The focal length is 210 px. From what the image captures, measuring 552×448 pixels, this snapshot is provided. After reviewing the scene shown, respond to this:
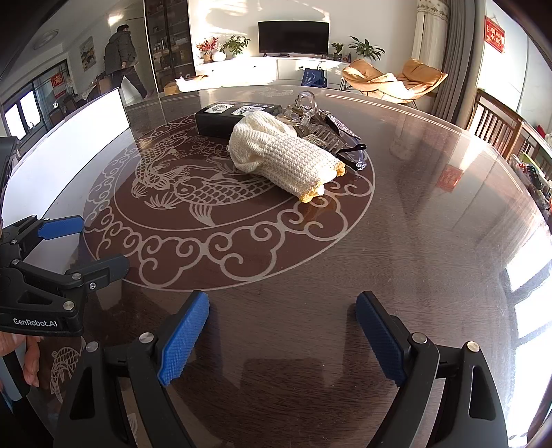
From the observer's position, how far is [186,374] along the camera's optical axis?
0.289ft

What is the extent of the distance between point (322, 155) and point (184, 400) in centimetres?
19.2

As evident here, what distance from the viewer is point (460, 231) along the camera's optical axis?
14.6 cm

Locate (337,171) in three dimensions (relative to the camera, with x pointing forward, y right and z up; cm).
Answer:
(17.5, 5.2, 4.5)

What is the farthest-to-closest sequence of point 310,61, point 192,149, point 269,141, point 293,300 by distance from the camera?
1. point 310,61
2. point 192,149
3. point 269,141
4. point 293,300

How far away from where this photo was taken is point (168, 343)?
0.065 metres

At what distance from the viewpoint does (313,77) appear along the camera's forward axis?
197.9 centimetres

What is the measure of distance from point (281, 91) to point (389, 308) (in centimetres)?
46.2

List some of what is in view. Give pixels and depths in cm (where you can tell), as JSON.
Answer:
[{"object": "cloth", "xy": [286, 158], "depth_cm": 16.1}, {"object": "clear hair clip", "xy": [305, 109]}]

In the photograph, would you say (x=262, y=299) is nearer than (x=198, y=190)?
Yes

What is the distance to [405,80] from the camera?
54.13 inches

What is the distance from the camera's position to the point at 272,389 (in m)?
0.085

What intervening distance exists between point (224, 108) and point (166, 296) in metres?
0.228

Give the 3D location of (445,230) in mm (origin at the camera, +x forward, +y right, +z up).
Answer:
(148, 153, -3)

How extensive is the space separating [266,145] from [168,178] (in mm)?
112

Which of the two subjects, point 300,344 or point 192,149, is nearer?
point 300,344

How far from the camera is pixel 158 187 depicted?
0.192 m

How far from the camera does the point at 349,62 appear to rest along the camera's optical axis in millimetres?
1994
